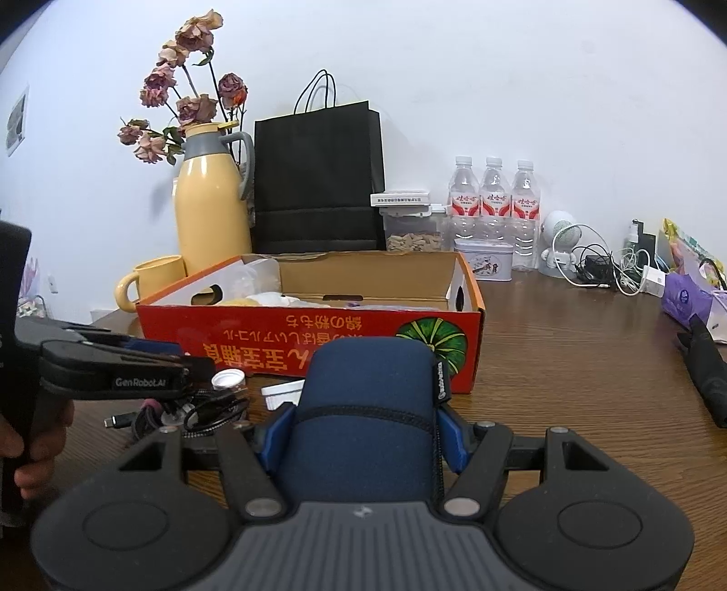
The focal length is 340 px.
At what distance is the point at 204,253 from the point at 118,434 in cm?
39.5

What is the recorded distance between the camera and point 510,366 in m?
0.29

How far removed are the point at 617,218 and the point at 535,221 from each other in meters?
0.23

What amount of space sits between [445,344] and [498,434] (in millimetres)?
156

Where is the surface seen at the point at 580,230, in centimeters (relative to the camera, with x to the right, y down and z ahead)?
(43.3, -19.6, 55.4)

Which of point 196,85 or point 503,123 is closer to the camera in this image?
point 503,123

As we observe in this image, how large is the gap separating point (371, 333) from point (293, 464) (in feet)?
0.51

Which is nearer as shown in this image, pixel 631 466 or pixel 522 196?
pixel 631 466

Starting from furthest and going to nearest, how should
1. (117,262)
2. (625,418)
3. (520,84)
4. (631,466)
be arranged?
1. (117,262)
2. (520,84)
3. (625,418)
4. (631,466)

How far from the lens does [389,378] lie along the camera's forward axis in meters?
0.13

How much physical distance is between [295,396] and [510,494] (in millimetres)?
152

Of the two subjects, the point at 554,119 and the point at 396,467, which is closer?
the point at 396,467

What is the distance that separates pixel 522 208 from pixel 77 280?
1594 millimetres

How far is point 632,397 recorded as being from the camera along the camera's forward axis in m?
0.22

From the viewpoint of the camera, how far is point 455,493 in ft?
0.20

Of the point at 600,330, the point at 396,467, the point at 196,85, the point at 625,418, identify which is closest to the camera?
the point at 396,467

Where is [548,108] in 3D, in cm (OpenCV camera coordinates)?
(38.2, -45.5, 51.3)

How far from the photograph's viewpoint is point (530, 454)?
8.5 cm

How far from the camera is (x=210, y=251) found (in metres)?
0.53

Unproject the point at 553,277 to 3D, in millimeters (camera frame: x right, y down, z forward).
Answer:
(372, -100, 584)

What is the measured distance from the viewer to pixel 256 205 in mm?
646

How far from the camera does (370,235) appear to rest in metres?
0.60

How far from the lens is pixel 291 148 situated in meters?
0.58
